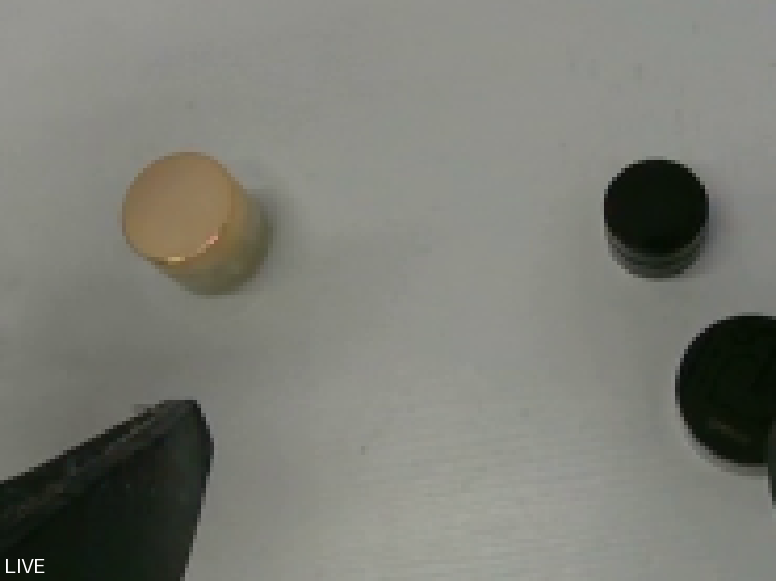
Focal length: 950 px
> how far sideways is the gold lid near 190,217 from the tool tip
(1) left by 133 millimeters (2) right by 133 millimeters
(1)
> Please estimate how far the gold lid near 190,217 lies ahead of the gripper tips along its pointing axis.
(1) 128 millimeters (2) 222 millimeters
(2)
